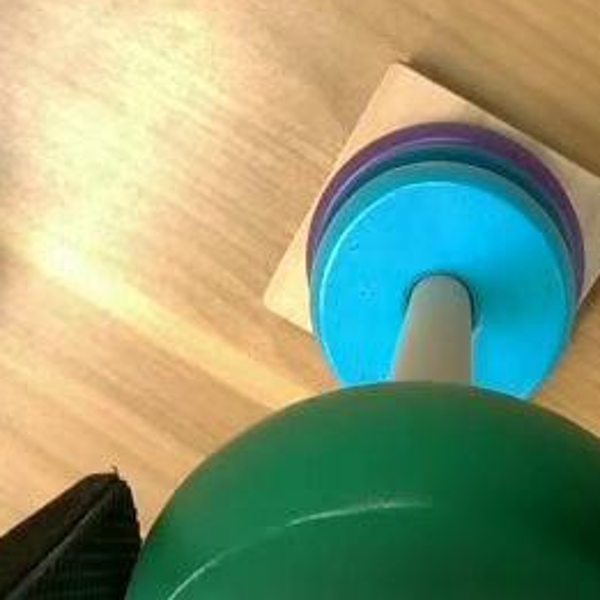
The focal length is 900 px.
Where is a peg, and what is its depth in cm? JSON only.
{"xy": [435, 334], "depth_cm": 16.5}
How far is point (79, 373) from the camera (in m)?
0.298
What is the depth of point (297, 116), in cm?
28.0
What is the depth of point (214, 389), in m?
0.296
